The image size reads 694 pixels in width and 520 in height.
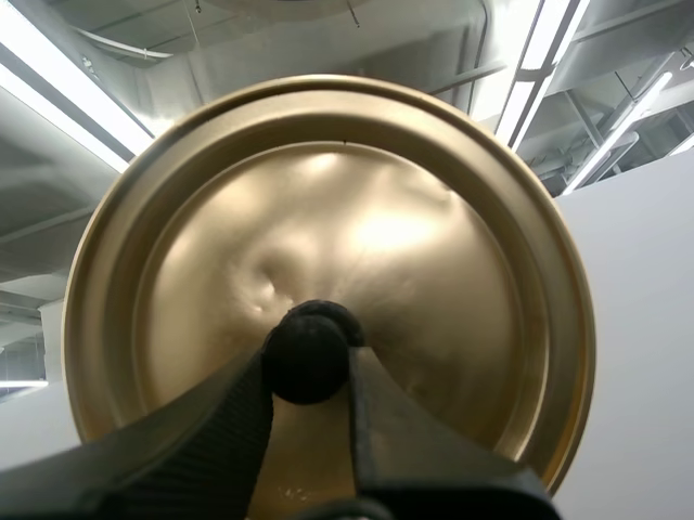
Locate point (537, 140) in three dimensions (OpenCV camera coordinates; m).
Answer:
(1.678, -1.095, 3.858)

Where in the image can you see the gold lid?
(434,270)

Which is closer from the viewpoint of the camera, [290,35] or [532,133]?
[290,35]

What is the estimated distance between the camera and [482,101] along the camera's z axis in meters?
2.37

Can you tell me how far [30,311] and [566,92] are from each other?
5.33 metres

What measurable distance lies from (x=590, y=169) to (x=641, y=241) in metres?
4.06

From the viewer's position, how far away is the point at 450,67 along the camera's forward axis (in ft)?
6.76

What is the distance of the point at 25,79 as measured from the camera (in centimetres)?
139.1

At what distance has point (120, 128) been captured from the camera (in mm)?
1726

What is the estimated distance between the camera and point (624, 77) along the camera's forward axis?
3.30 m

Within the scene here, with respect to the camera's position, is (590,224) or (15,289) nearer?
(590,224)

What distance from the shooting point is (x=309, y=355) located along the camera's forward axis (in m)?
0.12

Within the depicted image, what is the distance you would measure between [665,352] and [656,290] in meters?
0.06

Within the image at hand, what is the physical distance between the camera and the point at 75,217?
7.696 ft

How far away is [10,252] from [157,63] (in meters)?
1.47

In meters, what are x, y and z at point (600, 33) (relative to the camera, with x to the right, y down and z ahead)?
(1.266, -1.169, 2.153)

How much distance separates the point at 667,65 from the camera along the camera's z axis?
2891mm

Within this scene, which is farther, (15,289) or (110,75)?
(15,289)
